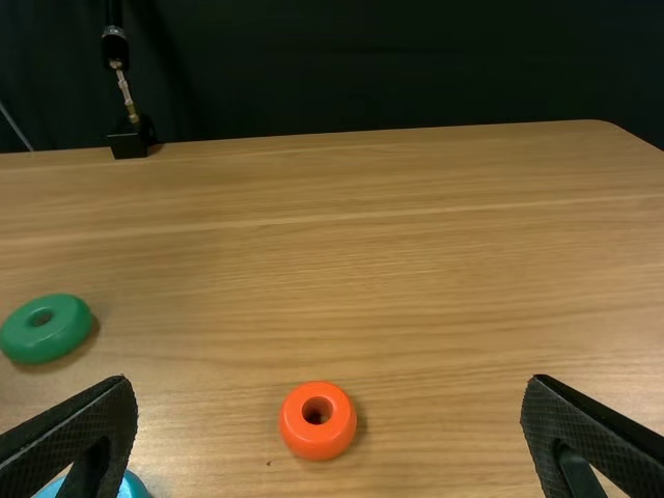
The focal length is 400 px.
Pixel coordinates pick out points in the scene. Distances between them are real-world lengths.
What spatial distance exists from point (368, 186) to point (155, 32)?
427 millimetres

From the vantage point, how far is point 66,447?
0.237ft

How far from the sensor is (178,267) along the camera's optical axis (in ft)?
1.186

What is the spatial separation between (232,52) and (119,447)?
0.646 metres

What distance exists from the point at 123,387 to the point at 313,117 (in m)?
0.641

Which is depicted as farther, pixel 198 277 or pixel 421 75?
pixel 421 75

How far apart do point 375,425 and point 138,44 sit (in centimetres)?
65.1

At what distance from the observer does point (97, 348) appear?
0.953 ft

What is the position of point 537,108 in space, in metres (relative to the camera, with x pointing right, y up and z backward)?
(0.351, 0.235, -0.659)

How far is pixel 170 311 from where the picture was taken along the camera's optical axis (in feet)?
1.039

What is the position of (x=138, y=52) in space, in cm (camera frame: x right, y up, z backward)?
(-29.2, 31.0, -62.3)

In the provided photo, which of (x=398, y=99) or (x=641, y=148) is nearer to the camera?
(x=641, y=148)

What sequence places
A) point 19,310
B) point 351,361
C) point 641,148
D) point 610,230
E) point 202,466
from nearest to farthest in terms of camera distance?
point 202,466
point 351,361
point 19,310
point 610,230
point 641,148

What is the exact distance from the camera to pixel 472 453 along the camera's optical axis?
0.723 ft

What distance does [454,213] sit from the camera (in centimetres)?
41.4

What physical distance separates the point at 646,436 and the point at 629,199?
18.10 inches

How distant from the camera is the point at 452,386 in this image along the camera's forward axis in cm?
25.5

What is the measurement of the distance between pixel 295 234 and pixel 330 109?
0.355m

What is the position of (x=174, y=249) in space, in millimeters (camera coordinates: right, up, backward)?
(-143, 1, -382)

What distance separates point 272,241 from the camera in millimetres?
387

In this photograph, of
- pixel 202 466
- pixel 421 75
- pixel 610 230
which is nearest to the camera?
pixel 202 466

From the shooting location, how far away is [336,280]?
1.112 feet

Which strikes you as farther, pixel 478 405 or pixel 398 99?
pixel 398 99
